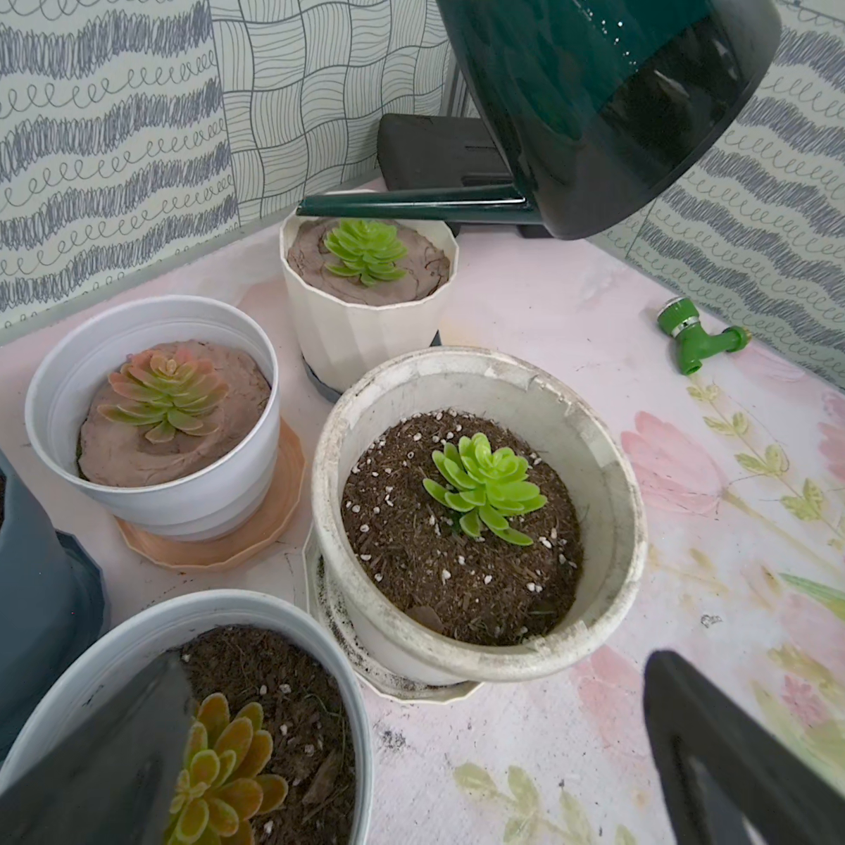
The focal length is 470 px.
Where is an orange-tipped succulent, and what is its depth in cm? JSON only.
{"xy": [226, 762], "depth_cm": 17.6}
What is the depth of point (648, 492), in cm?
42.2
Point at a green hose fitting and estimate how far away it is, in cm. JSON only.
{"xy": [697, 340], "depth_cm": 51.9}
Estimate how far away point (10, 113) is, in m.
0.357
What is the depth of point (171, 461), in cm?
26.7
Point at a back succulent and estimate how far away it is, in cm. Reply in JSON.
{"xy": [365, 249], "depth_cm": 35.3}
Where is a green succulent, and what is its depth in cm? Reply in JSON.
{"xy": [484, 486], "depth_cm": 25.2}
